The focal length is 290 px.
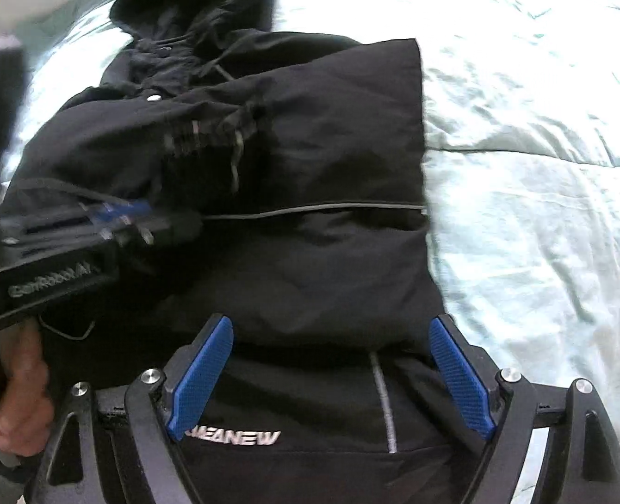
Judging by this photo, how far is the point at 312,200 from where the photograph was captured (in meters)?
0.18

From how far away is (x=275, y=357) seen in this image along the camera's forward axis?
0.18 m

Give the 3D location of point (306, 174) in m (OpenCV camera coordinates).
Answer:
(-0.002, -0.050, 0.180)

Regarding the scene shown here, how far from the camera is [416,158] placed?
181 millimetres

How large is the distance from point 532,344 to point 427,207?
14.1cm

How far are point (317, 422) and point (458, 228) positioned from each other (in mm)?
173

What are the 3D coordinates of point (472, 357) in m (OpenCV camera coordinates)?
(0.051, 0.035, 0.076)

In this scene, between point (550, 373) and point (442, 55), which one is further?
point (442, 55)

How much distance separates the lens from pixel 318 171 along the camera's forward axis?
180 millimetres

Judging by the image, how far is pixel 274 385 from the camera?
17.4 cm

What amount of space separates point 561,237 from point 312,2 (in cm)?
39.3

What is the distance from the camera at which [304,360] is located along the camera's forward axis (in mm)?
178

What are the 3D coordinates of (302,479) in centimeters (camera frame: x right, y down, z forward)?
(-0.9, 15.9, 15.2)

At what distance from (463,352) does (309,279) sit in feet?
0.36

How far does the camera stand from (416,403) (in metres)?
0.16

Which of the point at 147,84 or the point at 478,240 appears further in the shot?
the point at 147,84

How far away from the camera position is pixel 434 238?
0.19 metres

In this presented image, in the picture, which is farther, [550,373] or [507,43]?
[507,43]

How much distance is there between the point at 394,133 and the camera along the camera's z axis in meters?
0.18

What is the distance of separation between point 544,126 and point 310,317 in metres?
0.30

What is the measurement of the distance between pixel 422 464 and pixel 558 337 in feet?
0.49
